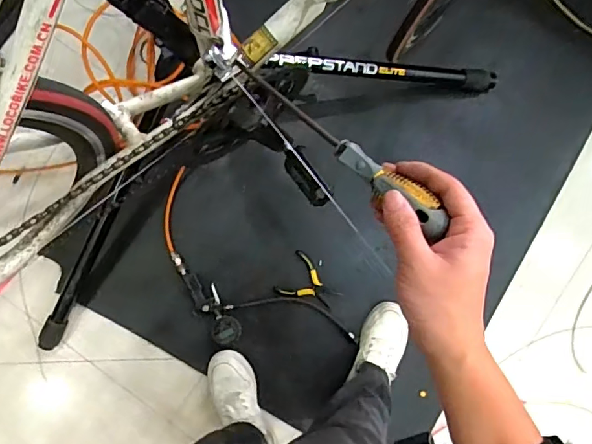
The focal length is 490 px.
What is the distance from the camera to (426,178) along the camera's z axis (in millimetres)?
367

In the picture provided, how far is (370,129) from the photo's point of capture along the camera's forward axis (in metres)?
1.251

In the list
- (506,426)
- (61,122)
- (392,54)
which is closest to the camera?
(506,426)

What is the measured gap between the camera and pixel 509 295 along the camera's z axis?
1181 mm

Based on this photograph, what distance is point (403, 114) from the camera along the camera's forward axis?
1234mm

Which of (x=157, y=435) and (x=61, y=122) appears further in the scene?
(x=157, y=435)

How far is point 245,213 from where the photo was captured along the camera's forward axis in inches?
48.80

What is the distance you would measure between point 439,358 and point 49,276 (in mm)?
1153

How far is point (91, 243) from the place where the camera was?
3.714 feet

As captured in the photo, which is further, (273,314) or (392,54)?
(273,314)

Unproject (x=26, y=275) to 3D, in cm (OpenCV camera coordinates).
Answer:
(-67.2, 13.3, 121.6)

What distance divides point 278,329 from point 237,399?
19.7 cm

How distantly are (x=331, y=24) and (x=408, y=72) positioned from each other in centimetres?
22.7

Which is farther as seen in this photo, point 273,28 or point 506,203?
point 506,203

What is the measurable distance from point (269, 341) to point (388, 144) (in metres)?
0.579

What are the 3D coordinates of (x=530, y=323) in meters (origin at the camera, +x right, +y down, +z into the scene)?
(0.565, 0.246, 1.176)

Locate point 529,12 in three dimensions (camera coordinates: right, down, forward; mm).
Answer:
(557, -500, 1165)

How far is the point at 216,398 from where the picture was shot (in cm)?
111.7

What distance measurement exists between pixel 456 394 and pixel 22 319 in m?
1.195

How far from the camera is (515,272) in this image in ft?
3.917

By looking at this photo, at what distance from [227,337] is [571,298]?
2.731ft

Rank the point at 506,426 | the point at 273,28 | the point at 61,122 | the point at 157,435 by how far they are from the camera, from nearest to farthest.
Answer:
the point at 506,426 → the point at 61,122 → the point at 273,28 → the point at 157,435

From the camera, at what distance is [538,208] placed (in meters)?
1.190
